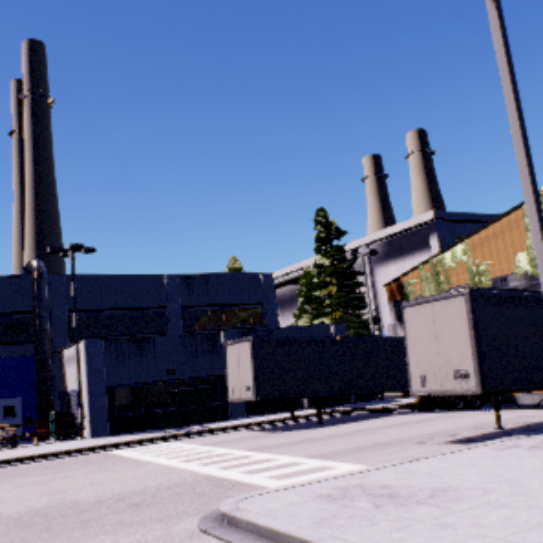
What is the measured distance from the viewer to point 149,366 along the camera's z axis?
31293mm

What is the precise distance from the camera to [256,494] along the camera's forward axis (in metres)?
11.2

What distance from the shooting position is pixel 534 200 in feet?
33.4

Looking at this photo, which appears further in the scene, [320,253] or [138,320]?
[320,253]

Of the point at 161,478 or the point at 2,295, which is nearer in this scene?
the point at 161,478

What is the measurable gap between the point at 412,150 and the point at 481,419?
164 ft

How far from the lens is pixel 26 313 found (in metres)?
36.0

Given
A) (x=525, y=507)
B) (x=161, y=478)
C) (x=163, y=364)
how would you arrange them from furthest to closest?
1. (x=163, y=364)
2. (x=161, y=478)
3. (x=525, y=507)

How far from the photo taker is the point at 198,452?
69.0 ft

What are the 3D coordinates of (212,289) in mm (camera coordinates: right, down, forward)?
(-4466, 1421, 43287)

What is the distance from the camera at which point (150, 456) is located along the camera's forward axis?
21.3 m

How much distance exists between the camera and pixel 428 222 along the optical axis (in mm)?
57644

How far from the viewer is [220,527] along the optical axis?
32.1 ft

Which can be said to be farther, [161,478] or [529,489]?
[161,478]

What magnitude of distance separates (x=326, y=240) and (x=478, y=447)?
29.9 meters

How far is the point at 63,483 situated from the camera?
659 inches

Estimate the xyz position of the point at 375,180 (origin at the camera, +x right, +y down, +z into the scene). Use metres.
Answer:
(12.78, -11.31, 74.25)

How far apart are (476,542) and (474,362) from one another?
926 cm

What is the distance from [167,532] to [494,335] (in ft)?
34.5

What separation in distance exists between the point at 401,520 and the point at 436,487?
2.22 m

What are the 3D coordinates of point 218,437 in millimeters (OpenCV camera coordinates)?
(-2401, 7359, 25580)

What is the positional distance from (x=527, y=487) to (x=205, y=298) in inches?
1348

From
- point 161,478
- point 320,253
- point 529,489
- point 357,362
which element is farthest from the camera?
point 320,253
